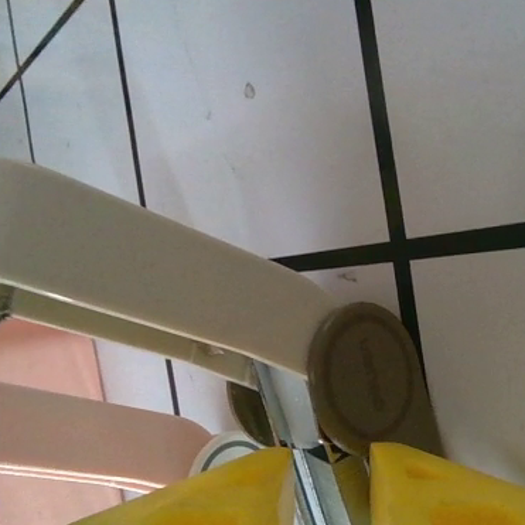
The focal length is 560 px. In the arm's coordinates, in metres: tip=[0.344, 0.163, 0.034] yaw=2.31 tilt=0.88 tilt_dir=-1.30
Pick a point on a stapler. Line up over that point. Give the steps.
Stapler: pixel (120, 255)
Going straight down, the gripper lands at: (335, 471)
Gap right in the image: about -0.007 m
Gap up in the image: about 0.038 m
Image right, in the arm's axes = (cos(yaw), sin(yaw)) = (cos(2.31), sin(2.31)) = (-0.674, 0.739)
Image up, in the arm's axes = (-sin(yaw), cos(yaw)) = (-0.739, -0.674)
Move = gap right * image right + gap up * image up = -0.007 * (-0.674, 0.739) + 0.038 * (-0.739, -0.674) = (-0.023, -0.031) m
New position = tip + move = (0.344, 0.163) + (-0.023, -0.031) = (0.321, 0.132) m
Length of the move = sqrt((-0.023)^2 + (-0.031)^2) = 0.039 m
Lined up before the move (within 0.02 m)? 0.039 >= 0.02, so no
